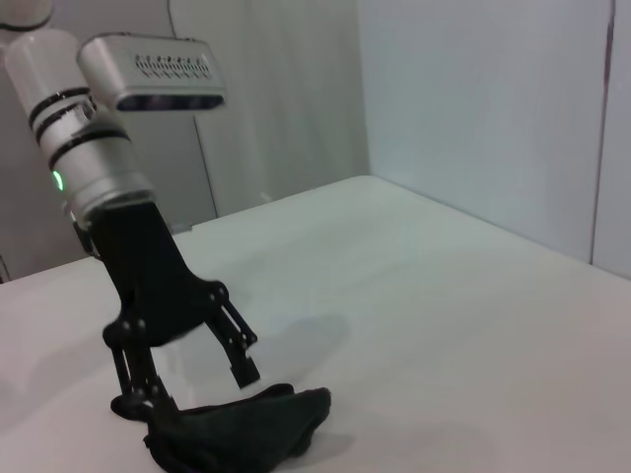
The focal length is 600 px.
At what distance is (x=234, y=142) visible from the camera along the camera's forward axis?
5.689 feet

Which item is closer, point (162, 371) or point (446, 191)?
point (162, 371)

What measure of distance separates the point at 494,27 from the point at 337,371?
37.9 centimetres

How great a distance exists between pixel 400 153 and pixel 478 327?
358 millimetres

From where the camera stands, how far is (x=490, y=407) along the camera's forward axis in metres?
0.43

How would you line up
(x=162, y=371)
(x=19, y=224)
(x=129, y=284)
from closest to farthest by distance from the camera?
(x=129, y=284), (x=162, y=371), (x=19, y=224)

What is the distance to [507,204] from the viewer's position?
671 mm

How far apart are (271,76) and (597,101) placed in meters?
1.00

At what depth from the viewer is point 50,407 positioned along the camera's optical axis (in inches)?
19.15

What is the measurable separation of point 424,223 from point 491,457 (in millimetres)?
377

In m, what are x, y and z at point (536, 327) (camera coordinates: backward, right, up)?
(-0.517, 0.185, -0.077)

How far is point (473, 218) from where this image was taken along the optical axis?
726 millimetres

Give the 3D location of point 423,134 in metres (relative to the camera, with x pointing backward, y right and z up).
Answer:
(-0.765, 0.130, 0.133)

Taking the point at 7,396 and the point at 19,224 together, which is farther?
the point at 19,224

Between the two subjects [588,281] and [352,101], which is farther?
[352,101]

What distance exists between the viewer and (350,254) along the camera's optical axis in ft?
2.22

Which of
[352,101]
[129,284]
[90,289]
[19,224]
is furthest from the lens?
[19,224]

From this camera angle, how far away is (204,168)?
1909 mm

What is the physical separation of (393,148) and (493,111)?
0.687 feet

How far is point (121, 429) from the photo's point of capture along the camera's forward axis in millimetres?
454

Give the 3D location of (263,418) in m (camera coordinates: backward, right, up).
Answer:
(-0.391, -0.038, -0.117)

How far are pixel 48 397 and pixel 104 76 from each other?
0.30 m

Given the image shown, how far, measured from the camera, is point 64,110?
1.200ft
